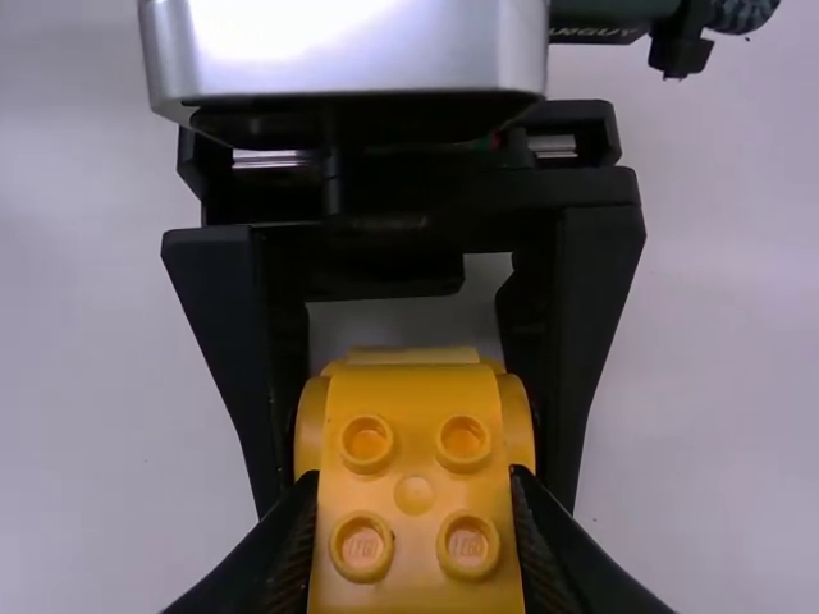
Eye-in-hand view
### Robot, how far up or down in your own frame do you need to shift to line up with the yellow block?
Around 1.5 cm up, I think.

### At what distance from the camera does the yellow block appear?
8.7 cm from the camera.

